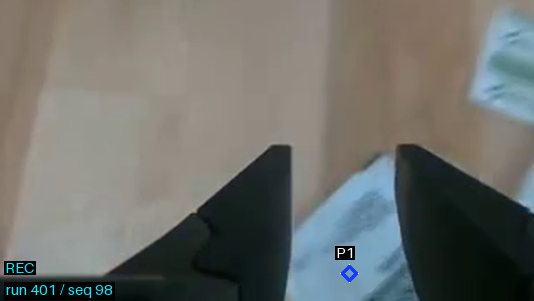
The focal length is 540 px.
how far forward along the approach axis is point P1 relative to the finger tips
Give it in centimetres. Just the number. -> 2.3
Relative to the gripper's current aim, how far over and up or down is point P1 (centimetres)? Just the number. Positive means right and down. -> [0.4, 4.4]
